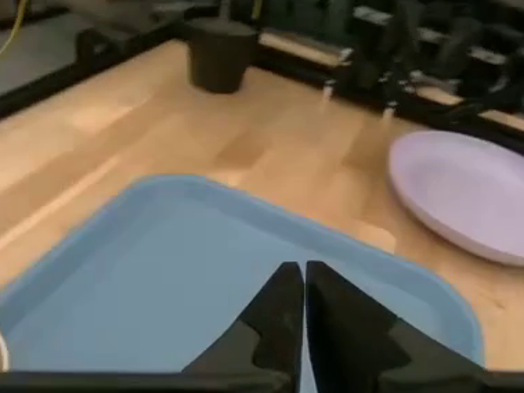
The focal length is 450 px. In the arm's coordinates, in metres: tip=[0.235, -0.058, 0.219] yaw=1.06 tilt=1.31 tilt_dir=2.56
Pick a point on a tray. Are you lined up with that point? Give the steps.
Tray: at (169, 263)
Going straight down, the gripper lands: below the picture
Gap right in the picture ≈ -0.035 m
Gap up in the picture ≈ 0.213 m
Picture right, in the arm's axes = (cos(yaw), sin(yaw)) = (cos(1.06), sin(1.06)) = (0.489, 0.872)
Picture up, in the arm's axes = (-sin(yaw), cos(yaw)) = (-0.872, 0.489)
Move = gap right × picture right + gap up × picture up = -0.035 × (0.489, 0.872) + 0.213 × (-0.872, 0.489) = (-0.203, 0.074) m
Goal = tip + move = (0.235, -0.058) + (-0.203, 0.074) = (0.032, 0.016) m
Length of the move = √((-0.203)² + 0.074²) = 0.216 m
Lined up (within 0.02 m)? 0.216 ≥ 0.02, so no
